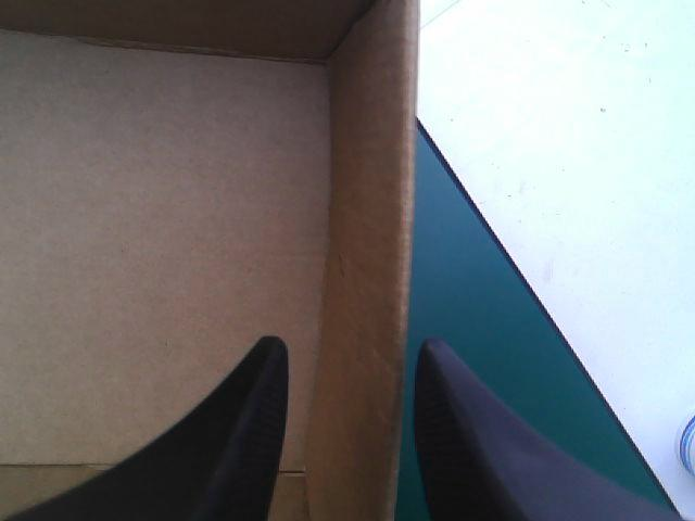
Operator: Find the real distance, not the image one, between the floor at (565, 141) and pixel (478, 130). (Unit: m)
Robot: Estimated: 0.042 meters.
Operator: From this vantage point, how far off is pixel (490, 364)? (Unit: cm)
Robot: The camera is 24.9 centimeters from pixel (490, 364).
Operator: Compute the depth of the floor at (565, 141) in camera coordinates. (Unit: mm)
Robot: Approximately 248 millimeters.
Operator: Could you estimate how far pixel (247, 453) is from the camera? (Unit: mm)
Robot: 81 millimeters.
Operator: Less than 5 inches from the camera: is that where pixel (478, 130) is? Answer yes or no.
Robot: no
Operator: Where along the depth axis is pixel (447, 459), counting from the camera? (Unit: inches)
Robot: That's 3.7 inches.
